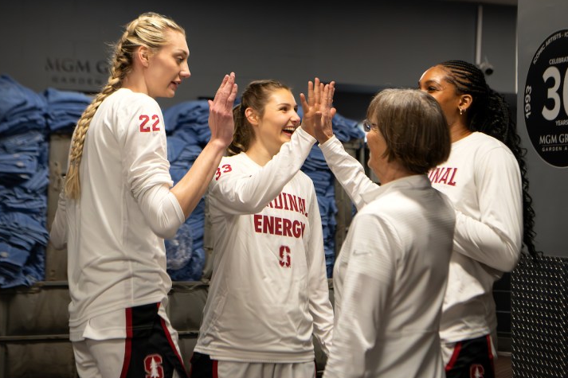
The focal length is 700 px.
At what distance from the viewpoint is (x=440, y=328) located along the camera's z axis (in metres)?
2.13

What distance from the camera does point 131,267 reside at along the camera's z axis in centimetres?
199

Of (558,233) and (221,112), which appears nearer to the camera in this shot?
(221,112)

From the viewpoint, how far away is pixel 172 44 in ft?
7.36

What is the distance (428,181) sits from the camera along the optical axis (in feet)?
5.48

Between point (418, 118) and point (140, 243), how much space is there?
89 cm

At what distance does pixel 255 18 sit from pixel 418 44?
200cm

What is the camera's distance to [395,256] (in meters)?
1.50

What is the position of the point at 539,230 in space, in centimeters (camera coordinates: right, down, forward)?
(114, 18, 314)

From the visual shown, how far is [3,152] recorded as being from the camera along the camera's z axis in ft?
14.1

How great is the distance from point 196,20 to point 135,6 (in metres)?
0.64

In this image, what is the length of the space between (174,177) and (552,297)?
240cm

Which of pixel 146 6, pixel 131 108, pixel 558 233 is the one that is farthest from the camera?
pixel 146 6

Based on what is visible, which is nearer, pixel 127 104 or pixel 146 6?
pixel 127 104

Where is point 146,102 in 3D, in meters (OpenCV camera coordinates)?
(-0.40, -0.25, 2.05)

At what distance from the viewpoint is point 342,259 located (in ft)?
5.31

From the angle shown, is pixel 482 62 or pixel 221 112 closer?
pixel 221 112

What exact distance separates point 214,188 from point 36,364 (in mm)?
2444

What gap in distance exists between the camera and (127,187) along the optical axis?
2026 mm

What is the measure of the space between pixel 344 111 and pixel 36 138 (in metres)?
4.64

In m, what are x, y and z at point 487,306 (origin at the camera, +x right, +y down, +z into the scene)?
(0.63, 0.37, 2.19)

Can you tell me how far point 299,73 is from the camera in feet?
25.8

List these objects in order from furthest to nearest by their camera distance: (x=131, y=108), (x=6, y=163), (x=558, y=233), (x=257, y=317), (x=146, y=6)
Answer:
(x=146, y=6) > (x=6, y=163) > (x=558, y=233) > (x=257, y=317) > (x=131, y=108)
